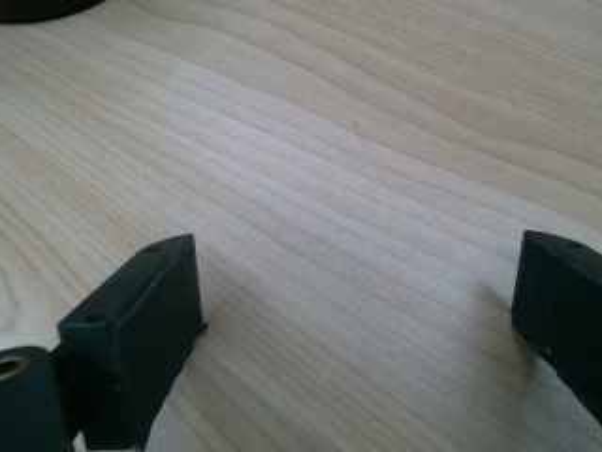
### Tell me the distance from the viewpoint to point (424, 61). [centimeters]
Looks like 14.6 cm.

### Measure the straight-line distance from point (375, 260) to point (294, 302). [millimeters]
Best guess: 24 mm.

